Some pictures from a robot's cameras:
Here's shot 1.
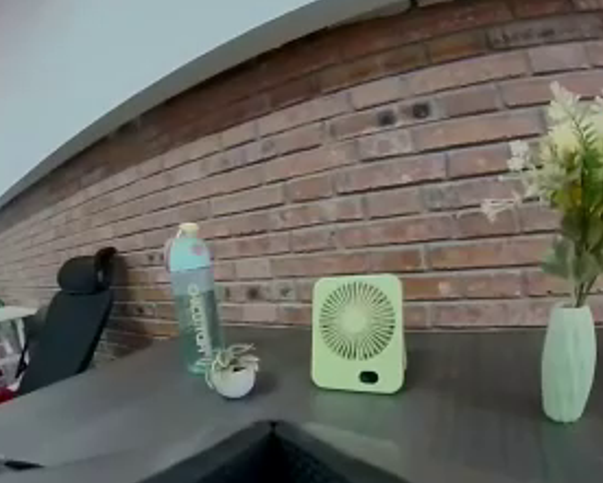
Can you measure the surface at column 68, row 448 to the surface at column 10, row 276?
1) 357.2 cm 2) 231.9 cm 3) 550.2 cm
2
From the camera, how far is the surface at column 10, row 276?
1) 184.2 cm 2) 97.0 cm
1
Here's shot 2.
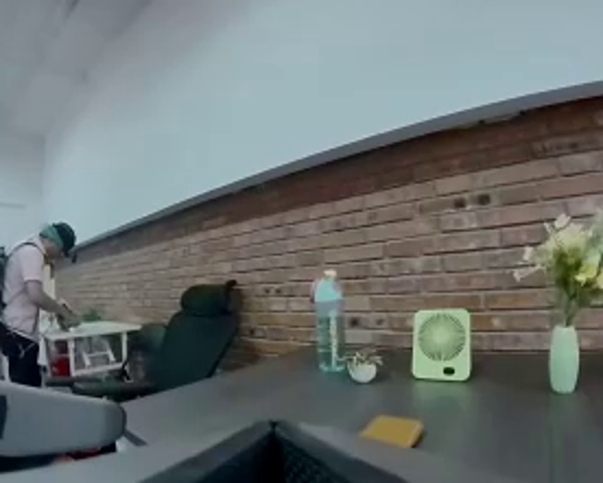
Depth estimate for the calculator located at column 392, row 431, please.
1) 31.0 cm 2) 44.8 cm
2
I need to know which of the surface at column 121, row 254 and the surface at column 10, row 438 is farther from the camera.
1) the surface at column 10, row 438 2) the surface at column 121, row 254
2
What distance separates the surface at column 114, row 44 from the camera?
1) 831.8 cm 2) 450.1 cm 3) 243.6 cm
3
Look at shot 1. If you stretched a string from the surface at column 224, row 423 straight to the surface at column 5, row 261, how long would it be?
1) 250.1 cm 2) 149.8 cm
1
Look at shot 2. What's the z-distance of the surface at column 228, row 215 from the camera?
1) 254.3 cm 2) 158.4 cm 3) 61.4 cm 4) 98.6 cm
2
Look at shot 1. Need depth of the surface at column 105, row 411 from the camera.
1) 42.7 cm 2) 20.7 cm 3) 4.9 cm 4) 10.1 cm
1
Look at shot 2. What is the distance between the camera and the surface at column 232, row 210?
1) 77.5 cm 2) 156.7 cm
2
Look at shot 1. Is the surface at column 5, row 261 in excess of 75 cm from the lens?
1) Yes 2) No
1
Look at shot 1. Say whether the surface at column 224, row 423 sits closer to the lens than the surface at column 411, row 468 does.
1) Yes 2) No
2
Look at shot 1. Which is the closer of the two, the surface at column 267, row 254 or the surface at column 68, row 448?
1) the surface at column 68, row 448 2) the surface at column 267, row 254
1
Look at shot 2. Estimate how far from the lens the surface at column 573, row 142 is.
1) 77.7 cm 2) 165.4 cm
1
